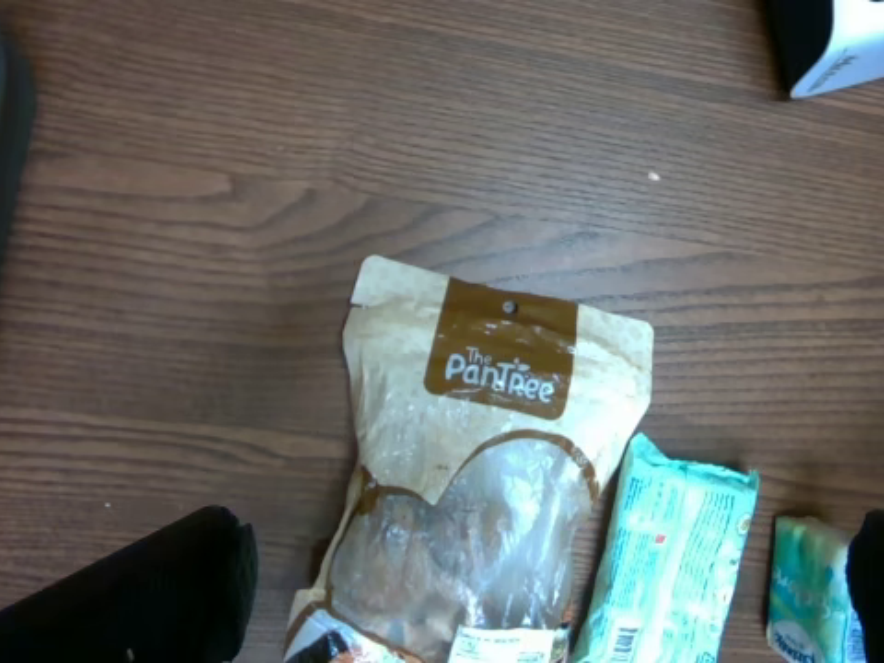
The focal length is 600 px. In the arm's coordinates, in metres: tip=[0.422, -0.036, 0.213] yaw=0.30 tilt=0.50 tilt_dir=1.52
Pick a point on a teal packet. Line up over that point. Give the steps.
Teal packet: at (814, 627)
Going straight down, the gripper lands at: (456, 409)
Error right in the image ≈ 0.182 m
Error up in the image ≈ -0.112 m
Image right, in the arm's axes = (cos(yaw), sin(yaw)) = (cos(0.30), sin(0.30)) = (0.955, 0.296)
Image up, in the arm's axes = (-sin(yaw), cos(yaw)) = (-0.296, 0.955)
Move = error right × image right + error up × image up = 0.182 × (0.955, 0.296) + (-0.112) × (-0.296, 0.955) = (0.207, -0.053) m
New position = tip + move = (0.422, -0.036) + (0.207, -0.053) = (0.629, -0.089) m
Length of the move = √(0.207² + (-0.053)²) = 0.214 m
Lined up before the move (within 0.02 m)? 0.214 ≥ 0.02, so no
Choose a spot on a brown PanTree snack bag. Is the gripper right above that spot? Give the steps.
Brown PanTree snack bag: at (503, 376)
Going straight down, the gripper lands at: (456, 409)
Error right in the image ≈ 0.022 m
Error up in the image ≈ 0.015 m
Image right, in the arm's axes = (cos(yaw), sin(yaw)) = (cos(0.30), sin(0.30)) = (0.955, 0.296)
Image up, in the arm's axes = (-sin(yaw), cos(yaw)) = (-0.296, 0.955)
Move = error right × image right + error up × image up = 0.022 × (0.955, 0.296) + 0.015 × (-0.296, 0.955) = (0.017, 0.021) m
New position = tip + move = (0.422, -0.036) + (0.017, 0.021) = (0.439, -0.015) m
Length of the move = √(0.017² + 0.021²) = 0.027 m
Lined up (within 0.02 m)? 0.027 ≥ 0.02, so no
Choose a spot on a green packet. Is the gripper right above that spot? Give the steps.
Green packet: at (684, 509)
Going straight down, the gripper lands at: (456, 409)
Error right in the image ≈ 0.117 m
Error up in the image ≈ -0.053 m
Image right, in the arm's axes = (cos(yaw), sin(yaw)) = (cos(0.30), sin(0.30)) = (0.955, 0.296)
Image up, in the arm's axes = (-sin(yaw), cos(yaw)) = (-0.296, 0.955)
Move = error right × image right + error up × image up = 0.117 × (0.955, 0.296) + (-0.053) × (-0.296, 0.955) = (0.127, -0.016) m
New position = tip + move = (0.422, -0.036) + (0.127, -0.016) = (0.549, -0.052) m
Length of the move = √(0.127² + (-0.016)²) = 0.128 m
Lined up (within 0.02 m)? 0.128 ≥ 0.02, so no
